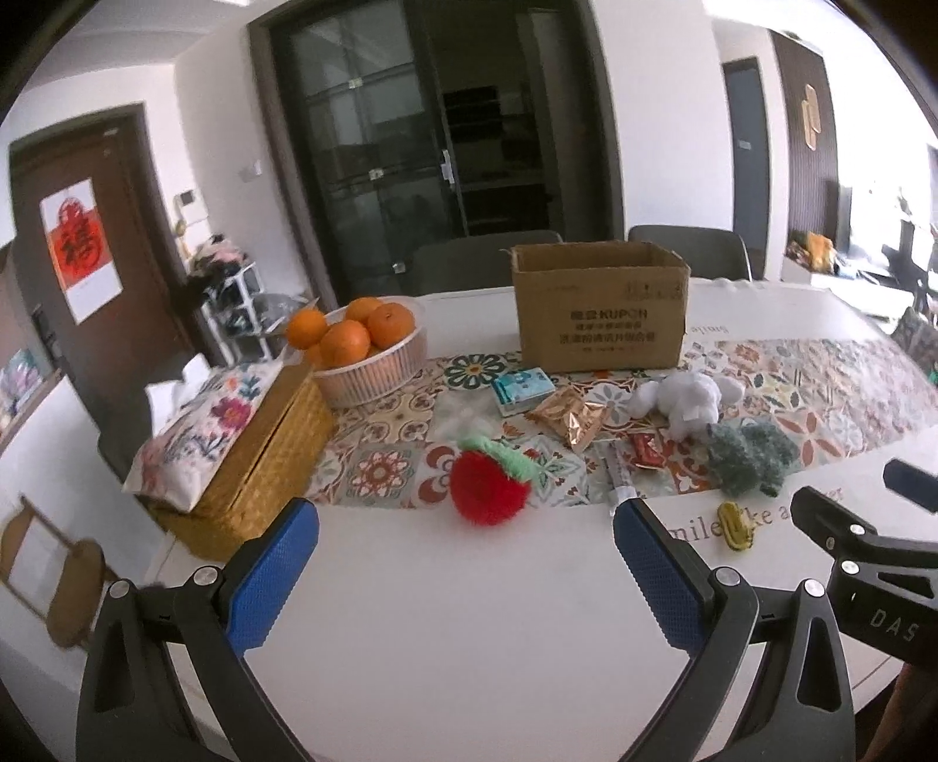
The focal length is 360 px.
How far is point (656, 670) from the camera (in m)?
0.187
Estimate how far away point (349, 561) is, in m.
0.319
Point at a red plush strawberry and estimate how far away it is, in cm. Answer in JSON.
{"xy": [490, 484], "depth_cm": 30.6}
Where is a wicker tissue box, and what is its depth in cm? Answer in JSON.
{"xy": [247, 463], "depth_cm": 31.7}
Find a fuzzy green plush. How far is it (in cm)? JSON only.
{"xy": [747, 458], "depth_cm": 28.1}
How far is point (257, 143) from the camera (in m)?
1.238
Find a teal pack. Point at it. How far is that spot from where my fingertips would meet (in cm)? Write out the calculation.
Where the fingertips would meet: pixel (464, 492), depth: about 13.1 cm
Teal pack: pixel (522, 390), depth: about 44.3 cm
Forward = object depth - fingertip depth = 44.3 - 13.1 = 31.2 cm
Right of the fingertips: about 7.2 cm
Down from the fingertips: about -4.5 cm
Total distance = sqrt(forward^2 + right^2 + down^2) = sqrt(31.2^2 + 7.2^2 + (-4.5)^2) = 32.3 cm
